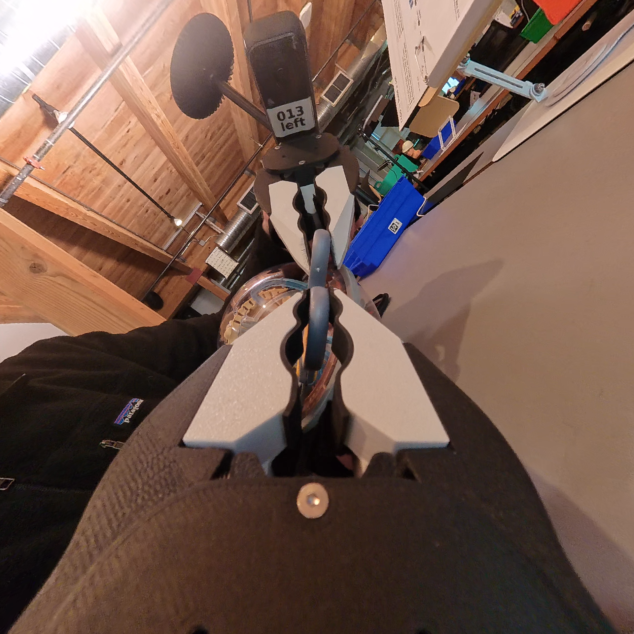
Camera distance of the surface at <120, 34>? Use feet. Leave out the unit. Answer: 7.3
From where the camera stands, is the surface at <133, 158> or the surface at <447, 222> closer? Answer: surface at <447, 222>
i need the depth for the surface at <374, 191>
Use feet. Leave out the unit. Answer: 11.1
In three-dimensional space, how far apart are the surface at <133, 158> and the surface at <616, 399>? Use feet. Leave out the unit. Answer: 13.9
Report the depth value at the surface at <472, 294>. Use feet. Leave out the unit. Answer: 0.9
Checking: how far is the surface at <616, 399> from my camera right now? Use feet. Leave out the unit. Answer: 0.4
